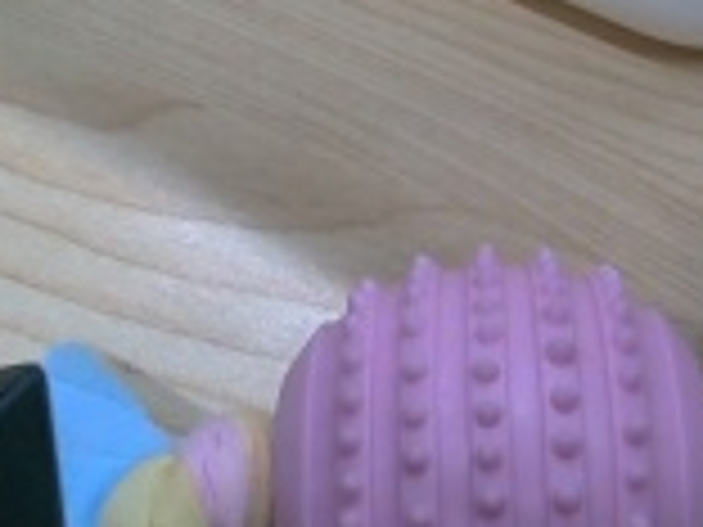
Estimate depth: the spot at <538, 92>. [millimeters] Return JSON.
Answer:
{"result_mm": 188}
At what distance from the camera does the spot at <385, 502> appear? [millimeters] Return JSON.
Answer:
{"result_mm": 99}
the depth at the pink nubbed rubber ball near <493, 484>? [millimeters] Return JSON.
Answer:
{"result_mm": 95}
